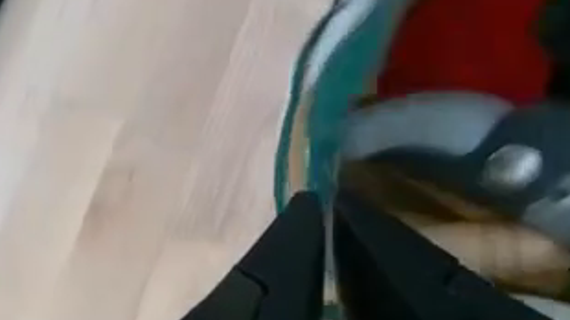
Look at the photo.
- Determine whether the green-handled pruning shears at [554, 166] is located at a distance greater than 9cm from the camera.
= yep
- The point at [490, 26] vs the point at [184, 298], which is nearer the lens?
= point at [490, 26]
- For the point at [287, 59] and the point at [567, 129], which is farther from the camera?
= point at [287, 59]
- How far is the point at [523, 89] away from the green-handled pruning shears at [554, 166]? [cm]
= 1.9
